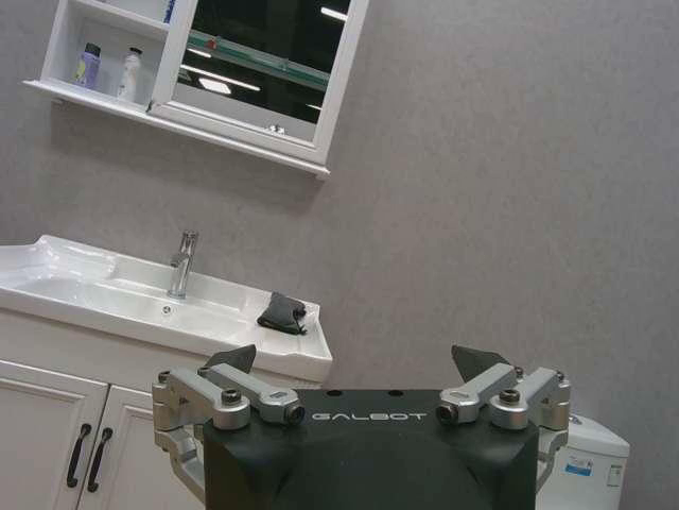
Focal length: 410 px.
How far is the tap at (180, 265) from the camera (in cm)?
114.3
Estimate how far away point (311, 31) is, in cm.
110.4
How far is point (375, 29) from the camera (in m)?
1.204
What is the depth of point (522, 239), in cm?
129.9
